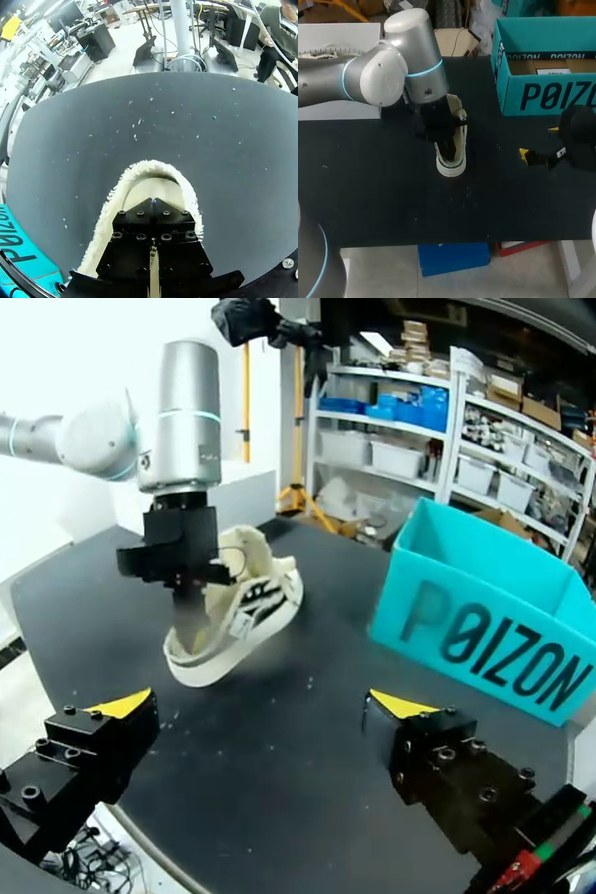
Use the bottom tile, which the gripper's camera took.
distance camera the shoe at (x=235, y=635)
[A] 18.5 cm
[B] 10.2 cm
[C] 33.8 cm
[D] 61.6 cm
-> C
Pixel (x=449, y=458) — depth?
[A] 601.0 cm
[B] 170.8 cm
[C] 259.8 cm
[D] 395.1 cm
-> B
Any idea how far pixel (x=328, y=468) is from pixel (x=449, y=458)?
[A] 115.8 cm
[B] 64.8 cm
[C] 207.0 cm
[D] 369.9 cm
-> A
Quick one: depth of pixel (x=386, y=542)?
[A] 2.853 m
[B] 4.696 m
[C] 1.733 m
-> C
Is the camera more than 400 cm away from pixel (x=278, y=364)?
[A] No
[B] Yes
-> A
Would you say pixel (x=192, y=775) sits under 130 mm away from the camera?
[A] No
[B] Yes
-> A
